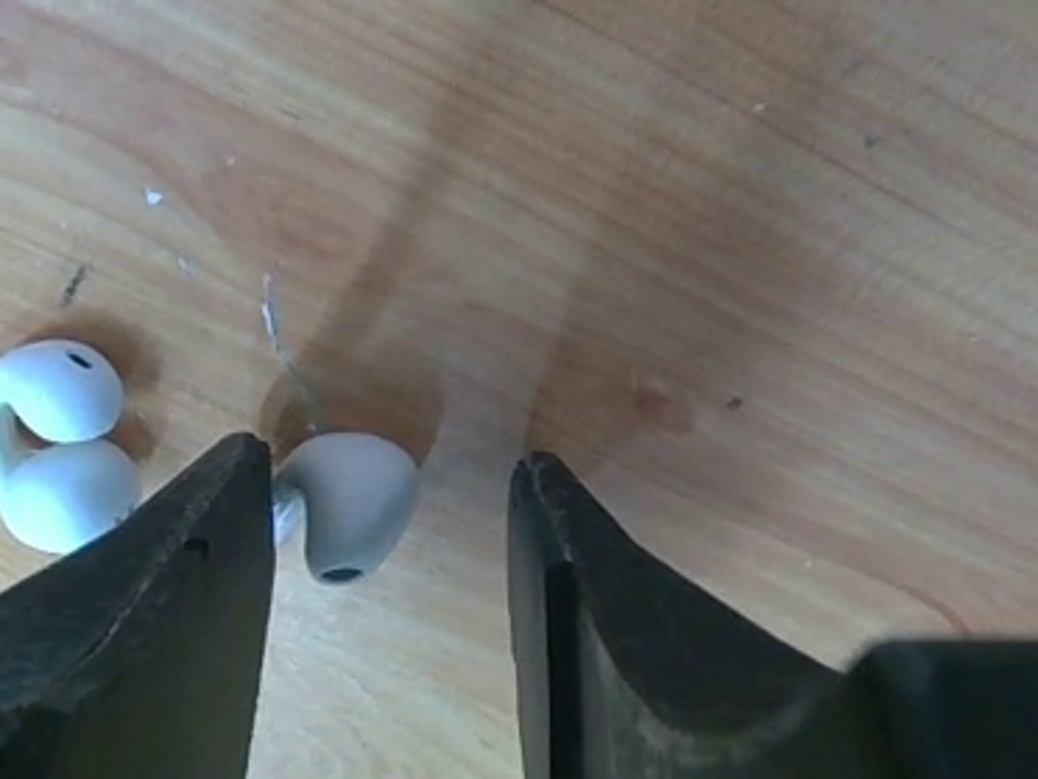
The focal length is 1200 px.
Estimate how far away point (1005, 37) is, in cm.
11.3
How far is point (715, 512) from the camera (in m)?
0.15
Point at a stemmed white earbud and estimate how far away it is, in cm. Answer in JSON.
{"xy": [48, 395], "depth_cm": 14.2}
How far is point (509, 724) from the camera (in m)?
0.18
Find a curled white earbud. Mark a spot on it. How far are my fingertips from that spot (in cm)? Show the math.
Where the fingertips would meet: at (386, 462), depth ≈ 14.9 cm
Curled white earbud: at (344, 478), depth ≈ 14.7 cm
Ahead = object depth - fingertip depth = 14.7 - 14.9 = -0.2 cm
Right of the fingertips ≈ -0.5 cm
Down from the fingertips ≈ 0.2 cm
Distance = sqrt(ahead^2 + right^2 + down^2) = sqrt((-0.2)^2 + (-0.5)^2 + 0.2^2) = 0.6 cm
